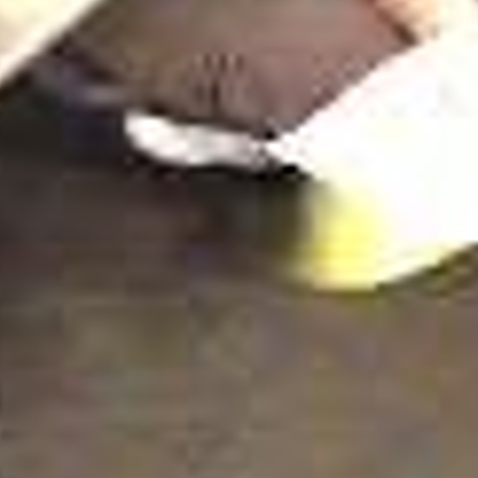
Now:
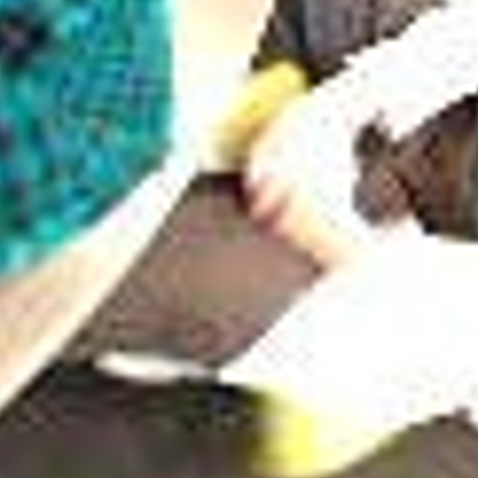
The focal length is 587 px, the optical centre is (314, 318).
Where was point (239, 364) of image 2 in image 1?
[293, 135]
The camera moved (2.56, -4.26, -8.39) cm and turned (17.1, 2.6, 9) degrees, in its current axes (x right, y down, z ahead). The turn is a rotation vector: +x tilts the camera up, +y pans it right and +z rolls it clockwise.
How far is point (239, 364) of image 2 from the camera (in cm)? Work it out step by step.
In image 1: (293, 135)
Lens distortion: small
With the camera's turn undone = (293, 135) rotated by (-17.1, -2.6, -9) degrees = (254, 322)
Disparity in y = 322 - 364 = -42 px
Pixels from centre = 322 - 318 = 4 px
Depth = (focal length · move down - pixels from centre · move ahead) / disparity = (587 · (-4.26) - 4 · (-8.39)) / (-42) = (-2500.62 - (-33.56)) / (-42) = -2467.06 / (-42) = 58.7 cm
